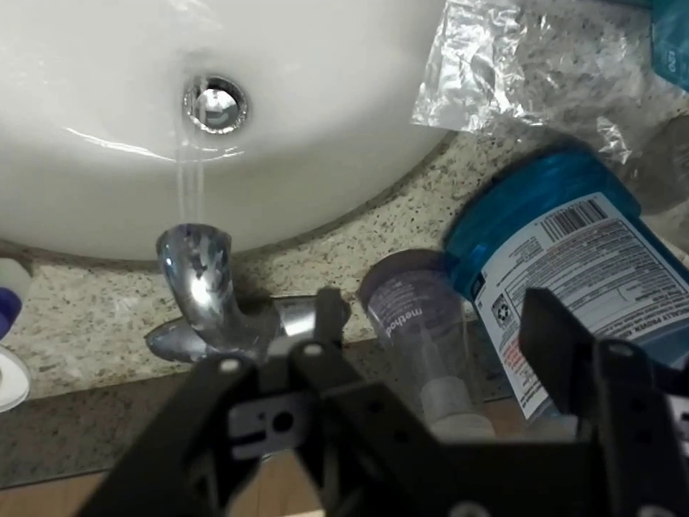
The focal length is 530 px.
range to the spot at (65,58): 36.3cm
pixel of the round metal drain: (216,107)
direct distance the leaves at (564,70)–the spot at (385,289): no leaves in view
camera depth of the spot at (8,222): 35.4cm
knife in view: no
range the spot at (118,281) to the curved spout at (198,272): 11.4cm
